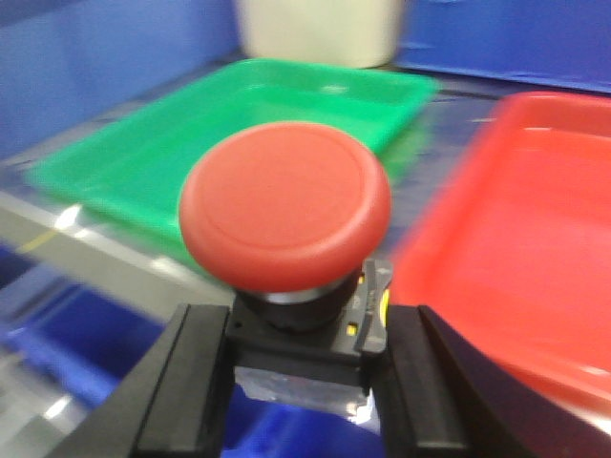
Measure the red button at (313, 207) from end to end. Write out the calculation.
Real size ≈ 3.6 cm
Opposite edges: (180, 207), (389, 207)
Size in pixels = 389 - 180 = 209 px
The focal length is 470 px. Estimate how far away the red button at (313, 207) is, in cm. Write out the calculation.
Depth = focal length · real size / size in pixels = 470 · 3.6 / 209 = 8.1 cm
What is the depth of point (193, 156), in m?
0.46
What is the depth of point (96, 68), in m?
0.55
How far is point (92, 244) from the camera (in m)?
0.33
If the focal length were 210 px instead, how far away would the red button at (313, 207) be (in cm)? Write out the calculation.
Depth = focal length · real size / size in pixels = 210 · 3.6 / 209 = 3.6 cm
